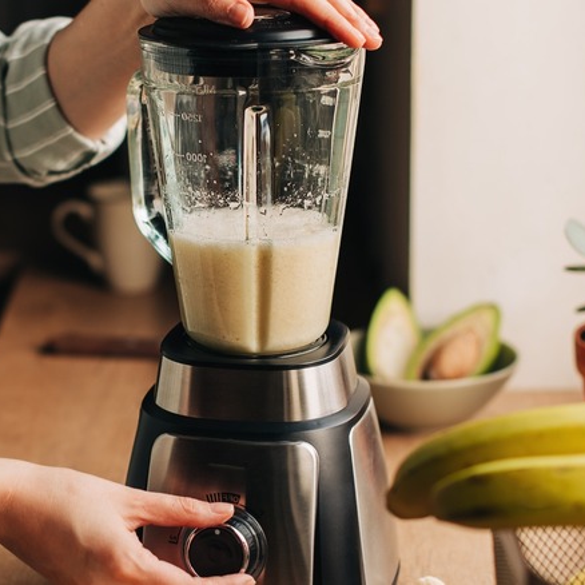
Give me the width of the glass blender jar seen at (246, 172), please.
146 mm

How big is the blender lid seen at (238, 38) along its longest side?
122 mm

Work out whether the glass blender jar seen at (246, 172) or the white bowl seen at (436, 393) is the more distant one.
the white bowl

